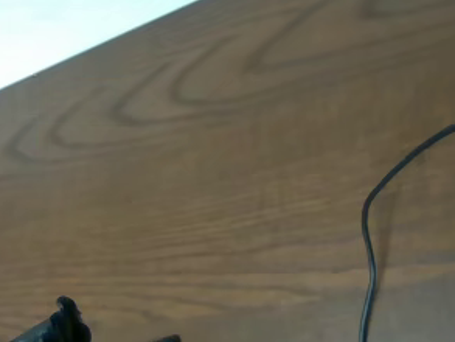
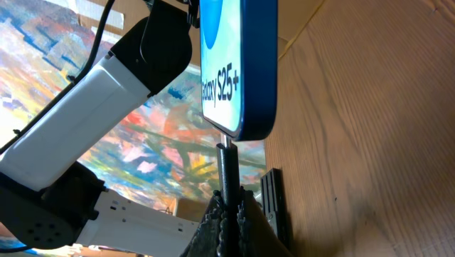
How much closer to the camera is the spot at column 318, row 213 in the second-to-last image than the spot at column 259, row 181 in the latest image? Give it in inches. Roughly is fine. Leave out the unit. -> 37
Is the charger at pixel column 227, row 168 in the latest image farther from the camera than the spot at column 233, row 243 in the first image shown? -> no
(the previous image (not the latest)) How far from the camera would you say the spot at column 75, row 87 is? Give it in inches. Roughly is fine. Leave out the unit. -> 27
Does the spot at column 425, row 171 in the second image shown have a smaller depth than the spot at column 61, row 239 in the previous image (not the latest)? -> yes
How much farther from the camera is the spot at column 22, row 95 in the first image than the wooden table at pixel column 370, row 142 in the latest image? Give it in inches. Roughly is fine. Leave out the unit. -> 16
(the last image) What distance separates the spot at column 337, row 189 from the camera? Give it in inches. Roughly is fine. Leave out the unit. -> 15
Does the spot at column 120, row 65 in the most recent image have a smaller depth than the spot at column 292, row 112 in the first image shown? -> yes
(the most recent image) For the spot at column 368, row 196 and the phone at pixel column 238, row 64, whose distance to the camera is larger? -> spot at column 368, row 196
